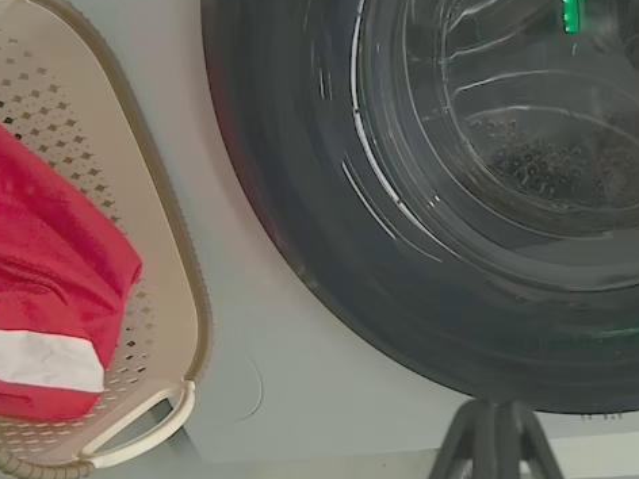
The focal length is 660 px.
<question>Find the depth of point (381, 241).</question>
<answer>Estimated at 50.6 cm.</answer>
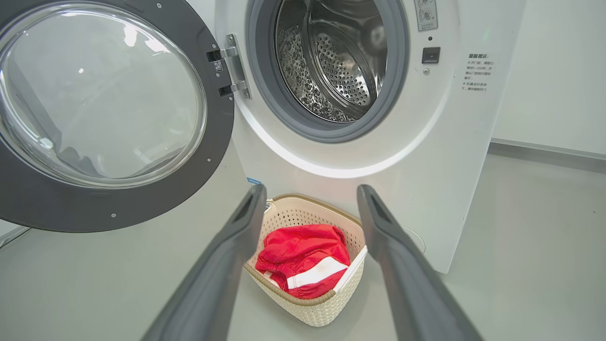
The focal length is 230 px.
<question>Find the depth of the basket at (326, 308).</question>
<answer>Estimated at 45.1 cm.</answer>
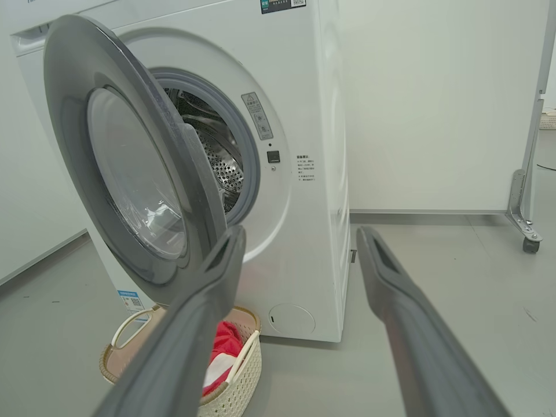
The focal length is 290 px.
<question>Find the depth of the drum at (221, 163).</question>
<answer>Estimated at 59.6 cm.</answer>
